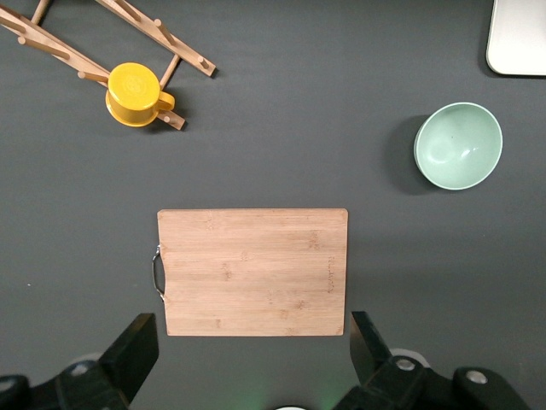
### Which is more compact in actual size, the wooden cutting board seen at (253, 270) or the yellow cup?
The yellow cup.

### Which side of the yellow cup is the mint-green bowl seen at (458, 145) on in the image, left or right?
Right.

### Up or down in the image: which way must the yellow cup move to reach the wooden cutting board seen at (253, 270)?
Down.

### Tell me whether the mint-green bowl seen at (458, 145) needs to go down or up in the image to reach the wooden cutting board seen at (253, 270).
Down.

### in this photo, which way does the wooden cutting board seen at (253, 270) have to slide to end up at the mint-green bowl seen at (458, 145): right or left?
Right.

